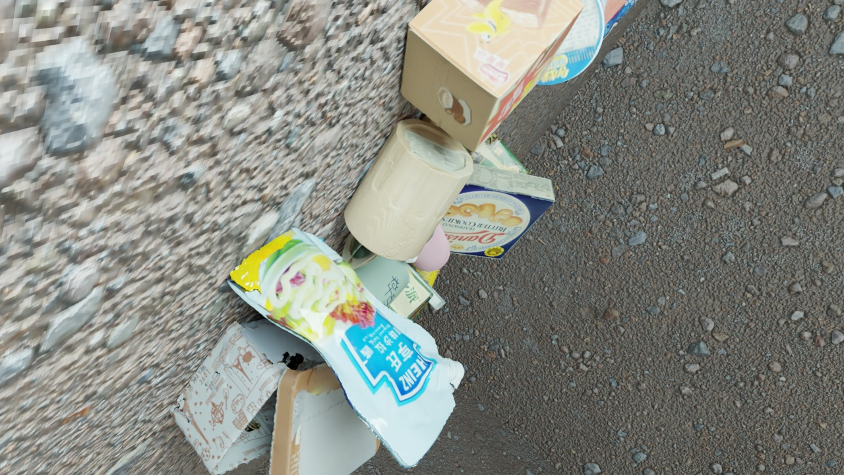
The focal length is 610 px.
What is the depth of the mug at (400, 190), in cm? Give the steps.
Opposite edges: (446, 132), (368, 250)
Physical size ~ 13.3 cm
Apparent size = sqrt((446 - 368)**2 + (250 - 132)**2) = 141 px
Depth = focal length * physical size / apparent size = 610 * 13.3 / 141 = 57.5 cm
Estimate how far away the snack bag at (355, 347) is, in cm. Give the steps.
Opposite edges: (261, 247), (439, 434)
Physical size ~ 19.8 cm
Apparent size = sqrt((439 - 261)**2 + (434 - 247)**2) = 258 px
Depth = focal length * physical size / apparent size = 610 * 19.8 / 258 = 46.8 cm
